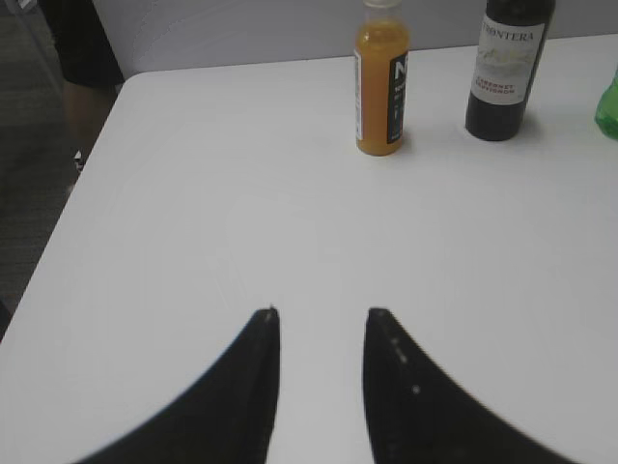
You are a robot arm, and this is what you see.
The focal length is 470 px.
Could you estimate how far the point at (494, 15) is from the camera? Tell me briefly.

43.3 cm.

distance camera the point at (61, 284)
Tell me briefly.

About 40.6 cm from the camera.

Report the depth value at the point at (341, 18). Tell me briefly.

Depth: 60.8 cm.

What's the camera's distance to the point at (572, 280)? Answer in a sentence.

It's about 38.5 cm away.

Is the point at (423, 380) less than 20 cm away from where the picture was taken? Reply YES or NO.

YES

